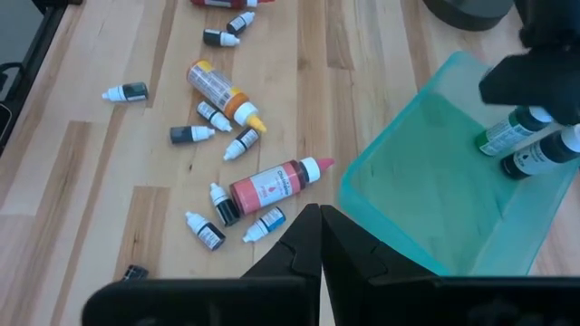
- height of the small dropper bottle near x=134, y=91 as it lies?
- Roughly 17 mm.
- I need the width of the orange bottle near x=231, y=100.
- Roughly 32 mm.
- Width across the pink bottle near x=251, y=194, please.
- Roughly 35 mm.
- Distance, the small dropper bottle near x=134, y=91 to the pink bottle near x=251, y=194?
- Roughly 192 mm.
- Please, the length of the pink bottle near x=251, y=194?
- Roughly 122 mm.
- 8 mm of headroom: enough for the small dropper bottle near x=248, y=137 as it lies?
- No.
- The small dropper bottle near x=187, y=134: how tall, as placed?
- Roughly 19 mm.
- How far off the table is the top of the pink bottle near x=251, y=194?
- Roughly 35 mm.
